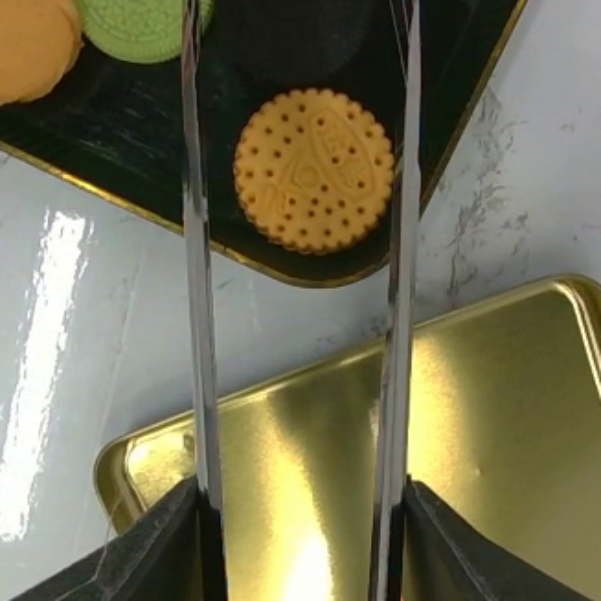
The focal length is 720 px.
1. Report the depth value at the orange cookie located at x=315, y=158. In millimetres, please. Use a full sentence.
From the look of it, the orange cookie located at x=315, y=158 is 212 mm from the camera.
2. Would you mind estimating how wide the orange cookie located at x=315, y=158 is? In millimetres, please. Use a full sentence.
From the image, the width of the orange cookie located at x=315, y=158 is estimated at 47 mm.
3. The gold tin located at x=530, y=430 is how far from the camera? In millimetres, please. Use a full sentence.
The range from the camera to the gold tin located at x=530, y=430 is 244 mm.
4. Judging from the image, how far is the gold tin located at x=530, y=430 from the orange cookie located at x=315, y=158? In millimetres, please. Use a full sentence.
The 3D distance between the gold tin located at x=530, y=430 and the orange cookie located at x=315, y=158 comes to 115 mm.
